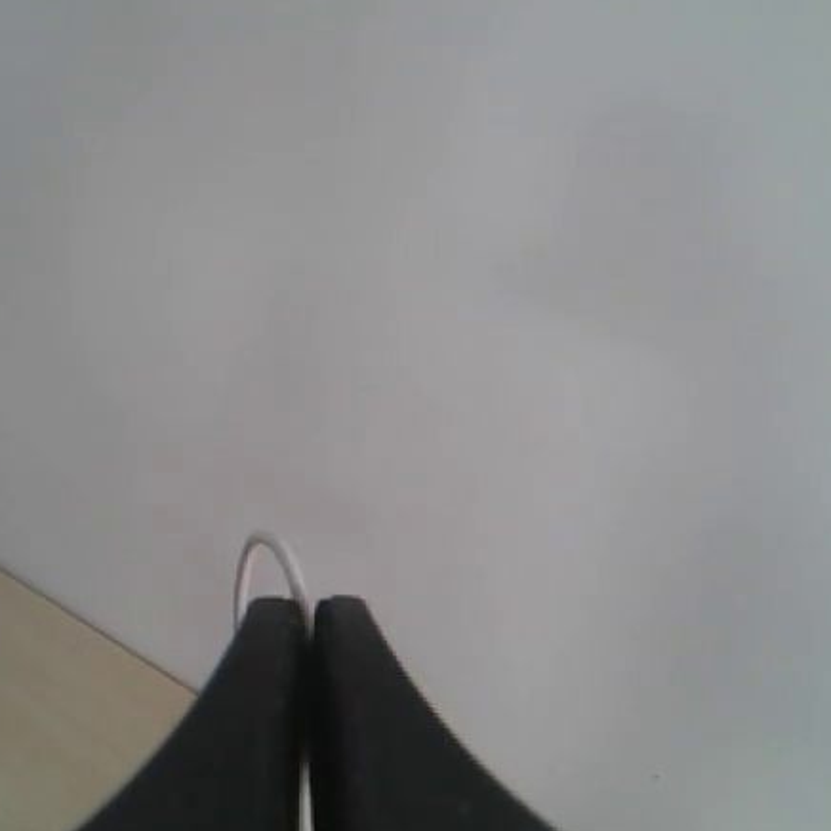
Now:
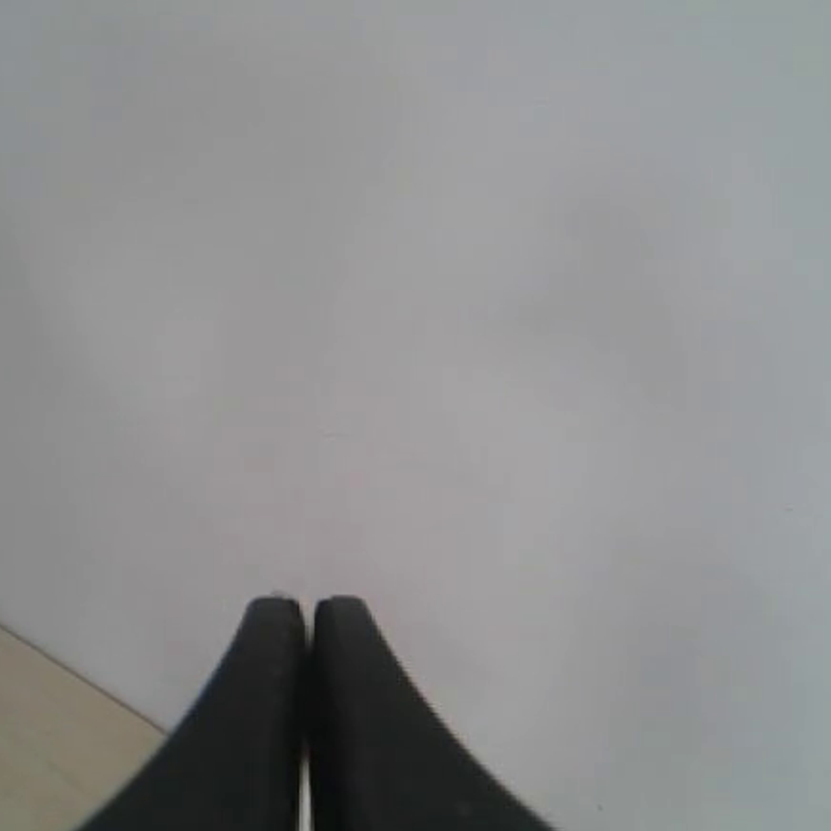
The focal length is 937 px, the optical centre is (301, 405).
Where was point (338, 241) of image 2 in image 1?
[369, 177]
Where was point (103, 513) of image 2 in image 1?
[129, 473]
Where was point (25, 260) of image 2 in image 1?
[40, 209]
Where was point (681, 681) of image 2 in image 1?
[746, 645]
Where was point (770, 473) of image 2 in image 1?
out of view
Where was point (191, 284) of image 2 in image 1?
[213, 230]
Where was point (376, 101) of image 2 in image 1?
[409, 20]
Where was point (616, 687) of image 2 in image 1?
[675, 651]
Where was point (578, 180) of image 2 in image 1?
[636, 98]
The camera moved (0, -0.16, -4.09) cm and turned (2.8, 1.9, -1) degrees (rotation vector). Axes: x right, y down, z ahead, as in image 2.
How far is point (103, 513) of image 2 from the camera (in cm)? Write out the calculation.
In image 1: (129, 473)
Lens distortion: small
Corrected for the turn = (129, 473) rotated by (-2.8, -1.9, 1) degrees = (94, 517)
Disparity in x = 94 - 103 = -9 px, too small to triangulate
Depth by eye ≈ 89.6 cm
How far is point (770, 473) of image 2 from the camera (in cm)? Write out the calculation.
In image 1: out of view, so can't triangulate
Depth by eye ≈ 52.4 cm
